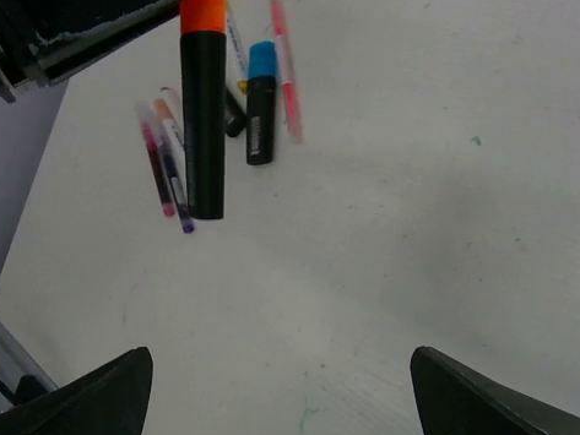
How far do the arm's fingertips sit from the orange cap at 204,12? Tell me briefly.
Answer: Around 5 inches, I'd say.
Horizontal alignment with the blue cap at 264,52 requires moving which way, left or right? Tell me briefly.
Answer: Easy: left.
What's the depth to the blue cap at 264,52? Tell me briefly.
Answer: 16 inches or so.
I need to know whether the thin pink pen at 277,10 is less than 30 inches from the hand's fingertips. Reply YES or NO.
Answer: YES
